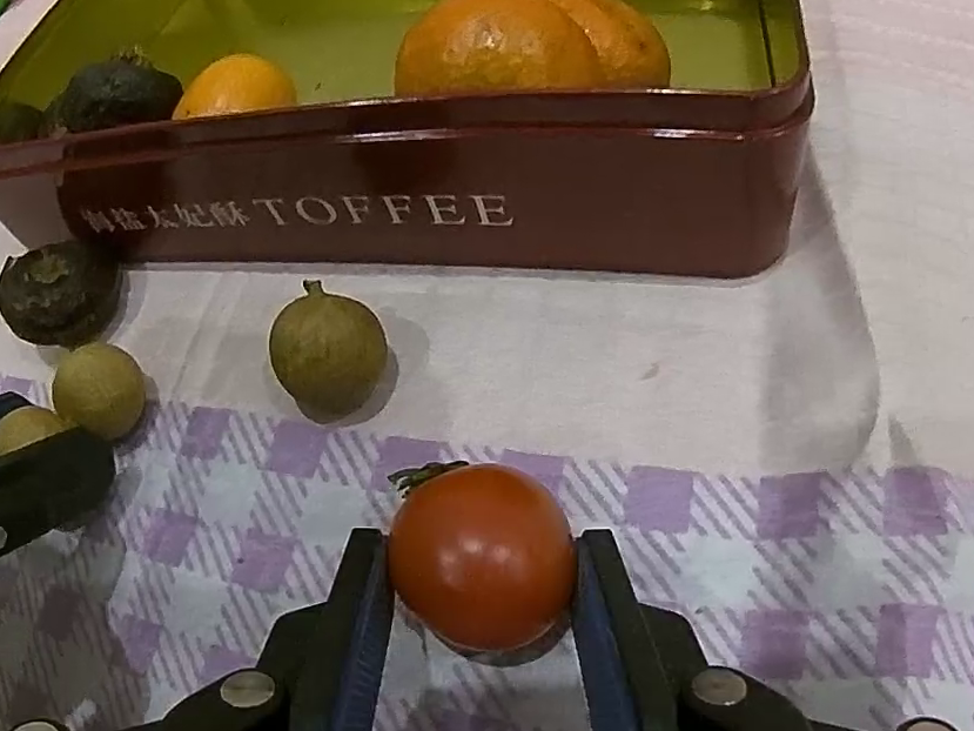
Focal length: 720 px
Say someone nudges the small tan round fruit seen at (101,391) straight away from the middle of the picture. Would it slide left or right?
left

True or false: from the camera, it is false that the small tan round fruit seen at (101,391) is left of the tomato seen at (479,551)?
false

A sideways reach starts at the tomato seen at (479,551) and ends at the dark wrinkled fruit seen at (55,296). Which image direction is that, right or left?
left

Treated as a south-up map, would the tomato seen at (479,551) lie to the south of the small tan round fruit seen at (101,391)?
no

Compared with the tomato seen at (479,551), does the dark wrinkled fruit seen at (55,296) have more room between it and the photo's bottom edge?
yes

